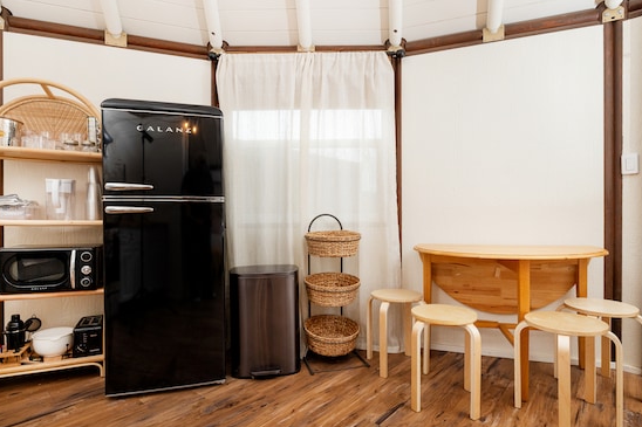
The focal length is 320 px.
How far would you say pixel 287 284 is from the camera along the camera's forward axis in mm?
2067

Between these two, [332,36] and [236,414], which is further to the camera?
[332,36]

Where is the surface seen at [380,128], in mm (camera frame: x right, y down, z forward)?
(443, -648, 2440)

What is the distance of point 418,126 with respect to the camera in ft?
8.23

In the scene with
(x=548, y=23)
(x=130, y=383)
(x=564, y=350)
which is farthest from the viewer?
(x=548, y=23)

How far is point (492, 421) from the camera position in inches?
63.3

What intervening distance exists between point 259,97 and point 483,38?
170 centimetres

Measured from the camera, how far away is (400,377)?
2.06 m

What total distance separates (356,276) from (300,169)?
3.00ft

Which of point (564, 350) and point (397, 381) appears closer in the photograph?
point (564, 350)

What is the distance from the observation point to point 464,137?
95.1 inches

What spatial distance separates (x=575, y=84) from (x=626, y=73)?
0.85 feet

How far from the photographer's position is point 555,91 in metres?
2.24

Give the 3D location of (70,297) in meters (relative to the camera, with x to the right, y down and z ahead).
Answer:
(-1.76, 0.59, 2.21)

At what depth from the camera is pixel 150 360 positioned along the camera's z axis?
182 cm

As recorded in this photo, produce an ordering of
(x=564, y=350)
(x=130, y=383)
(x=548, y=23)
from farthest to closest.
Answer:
(x=548, y=23) → (x=130, y=383) → (x=564, y=350)

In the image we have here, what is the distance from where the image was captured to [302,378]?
2.04 metres

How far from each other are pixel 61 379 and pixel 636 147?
12.8 feet

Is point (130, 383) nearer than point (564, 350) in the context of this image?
No

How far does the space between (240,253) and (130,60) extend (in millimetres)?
1664

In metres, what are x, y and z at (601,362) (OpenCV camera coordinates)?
(1.79, 0.95, 2.11)

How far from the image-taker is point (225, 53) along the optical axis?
2.49m

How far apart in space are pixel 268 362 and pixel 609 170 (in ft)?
8.28
